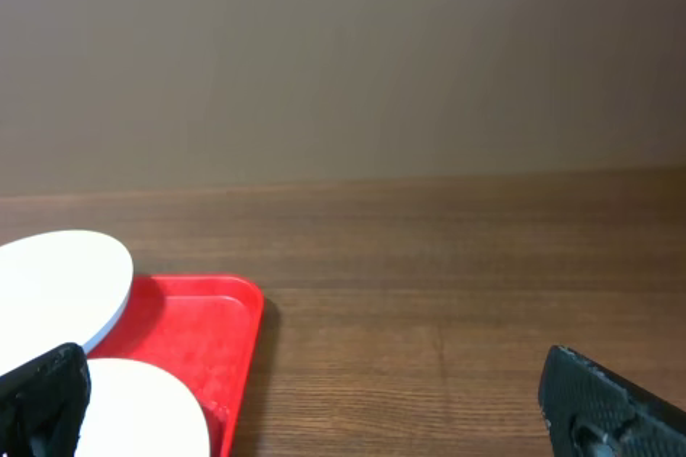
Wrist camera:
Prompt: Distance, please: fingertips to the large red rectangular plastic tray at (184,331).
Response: 308 mm.

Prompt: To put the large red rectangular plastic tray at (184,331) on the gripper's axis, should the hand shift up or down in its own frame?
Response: Down.

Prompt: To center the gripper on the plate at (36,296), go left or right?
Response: Left.

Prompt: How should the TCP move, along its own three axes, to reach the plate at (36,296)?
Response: Left by 250 mm, then down by 185 mm, then forward by 267 mm.

